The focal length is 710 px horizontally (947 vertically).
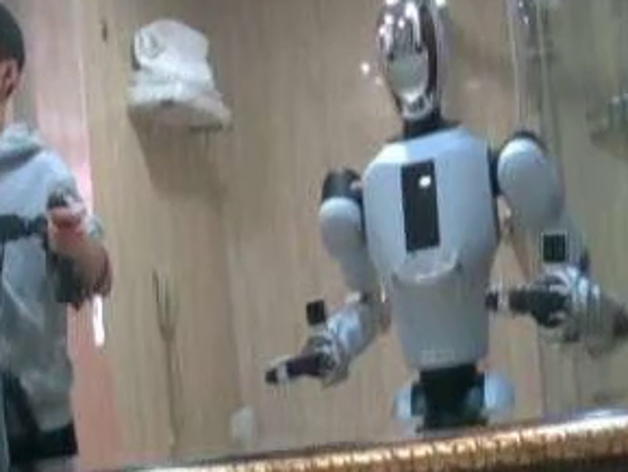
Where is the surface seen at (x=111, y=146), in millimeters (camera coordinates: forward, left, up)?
(2561, 707, 229)

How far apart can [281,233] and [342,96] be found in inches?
21.24

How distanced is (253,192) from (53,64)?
1053 mm

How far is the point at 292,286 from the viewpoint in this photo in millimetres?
3141

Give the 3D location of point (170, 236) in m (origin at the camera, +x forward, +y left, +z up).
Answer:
(2.844, 0.562, -0.006)

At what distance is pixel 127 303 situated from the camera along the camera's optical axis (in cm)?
251.3

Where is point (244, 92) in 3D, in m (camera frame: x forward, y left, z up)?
(3.326, 0.316, 0.489)

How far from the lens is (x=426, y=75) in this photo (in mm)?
1460

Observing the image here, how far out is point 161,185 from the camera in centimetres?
283.9

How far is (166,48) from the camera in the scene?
2.774 metres

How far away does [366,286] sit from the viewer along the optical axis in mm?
1578

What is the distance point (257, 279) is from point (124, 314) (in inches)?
34.74

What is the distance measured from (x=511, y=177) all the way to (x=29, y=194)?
3.838ft

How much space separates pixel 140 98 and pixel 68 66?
29.0cm

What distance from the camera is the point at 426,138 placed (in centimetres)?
149.2

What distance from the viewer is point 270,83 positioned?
3.305 m

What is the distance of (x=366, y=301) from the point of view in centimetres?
158.6
